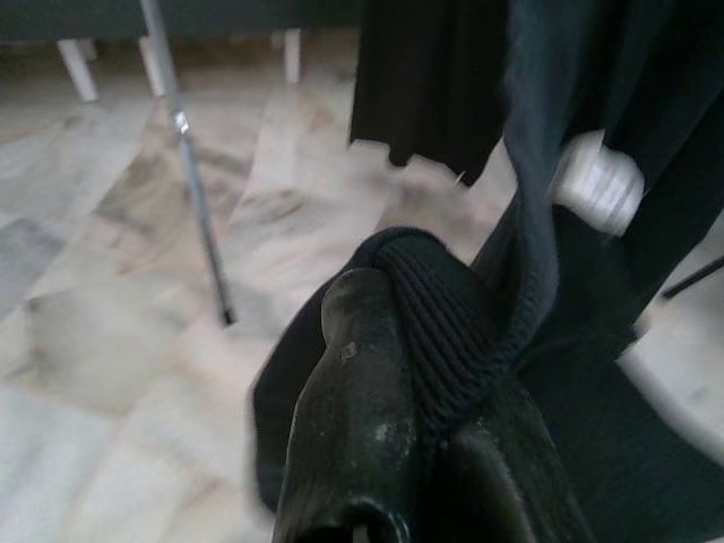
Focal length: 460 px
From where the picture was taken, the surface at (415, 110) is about 35.5 inches away.
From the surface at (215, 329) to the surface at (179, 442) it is 8.3 inches.
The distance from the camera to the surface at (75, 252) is 36.7 inches.
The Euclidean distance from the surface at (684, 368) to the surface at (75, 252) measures 49.7 inches.
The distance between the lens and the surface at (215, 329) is 34.2 inches.
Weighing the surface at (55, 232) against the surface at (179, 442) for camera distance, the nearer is the surface at (179, 442).
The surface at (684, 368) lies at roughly 36.2 inches from the camera.
